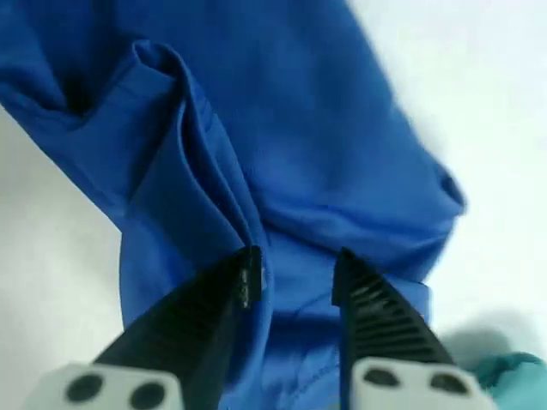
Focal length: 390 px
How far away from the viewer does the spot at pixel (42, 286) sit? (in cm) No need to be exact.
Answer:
18 cm
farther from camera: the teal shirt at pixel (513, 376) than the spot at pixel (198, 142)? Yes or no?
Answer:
Yes
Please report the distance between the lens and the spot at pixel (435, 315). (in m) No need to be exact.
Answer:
0.20 m
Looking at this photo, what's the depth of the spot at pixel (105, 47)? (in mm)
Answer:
138 mm
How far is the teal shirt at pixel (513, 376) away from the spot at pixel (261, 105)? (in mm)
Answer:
172 mm
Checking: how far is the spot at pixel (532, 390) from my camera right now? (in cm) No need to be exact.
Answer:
18 cm
